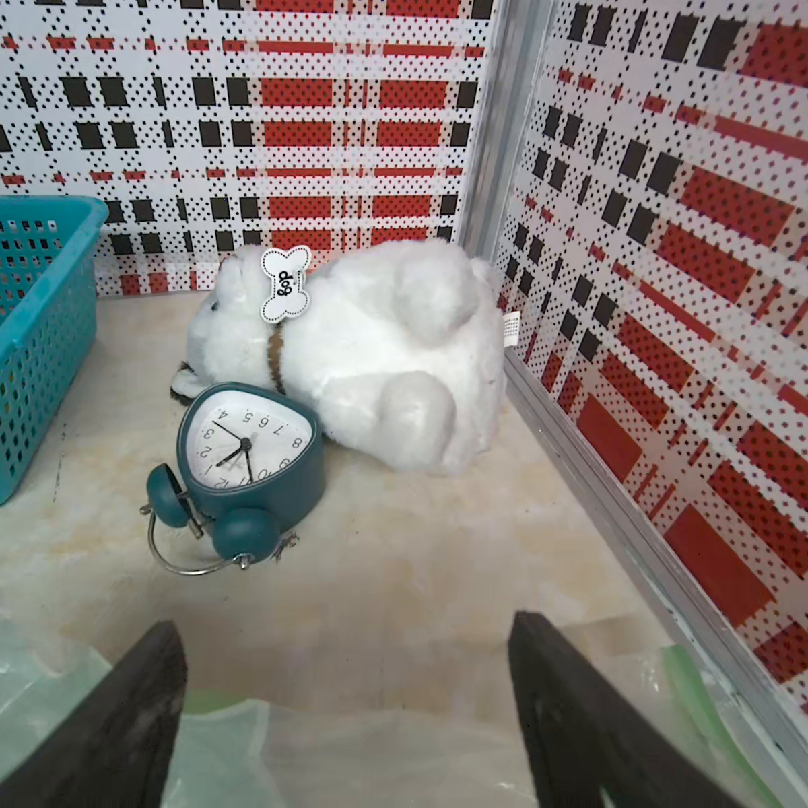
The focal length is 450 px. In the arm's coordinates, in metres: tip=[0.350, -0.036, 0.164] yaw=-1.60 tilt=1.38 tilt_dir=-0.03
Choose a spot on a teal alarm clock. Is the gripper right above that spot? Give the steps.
Teal alarm clock: pixel (246, 447)
Going straight down, the gripper lands: below the picture
Error right in the picture ≈ -0.058 m
Error up in the picture ≈ 0.152 m
Picture right, in the arm's axes = (cos(yaw), sin(yaw)) = (cos(-1.60), sin(-1.60)) = (-0.029, -1.000)
Picture up, in the arm's axes = (-sin(yaw), cos(yaw)) = (1.000, -0.029)
Move = error right · picture right + error up · picture up = -0.058 · (-0.029, -1.000) + 0.152 · (1.000, -0.029) = (0.154, 0.054) m
New position = tip + move = (0.350, -0.036) + (0.154, 0.054) = (0.504, 0.018) m
Distance to move = √(0.154² + 0.054²) = 0.163 m
Lined up (within 0.02 m)? 0.163 ≥ 0.02, so no
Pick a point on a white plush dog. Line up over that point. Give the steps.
White plush dog: pixel (391, 351)
Going straight down, the gripper lands: below the picture
Error right in the picture ≈ 0.029 m
Error up in the picture ≈ 0.187 m
Picture right, in the arm's axes = (cos(yaw), sin(yaw)) = (cos(-1.60), sin(-1.60)) = (-0.029, -1.000)
Picture up, in the arm's axes = (-sin(yaw), cos(yaw)) = (1.000, -0.029)
Move = error right · picture right + error up · picture up = 0.029 · (-0.029, -1.000) + 0.187 · (1.000, -0.029) = (0.186, -0.034) m
New position = tip + move = (0.350, -0.036) + (0.186, -0.034) = (0.536, -0.070) m
Distance to move = √(0.186² + (-0.034)²) = 0.189 m
Lined up before the move (within 0.02 m)? 0.189 ≥ 0.02, so no
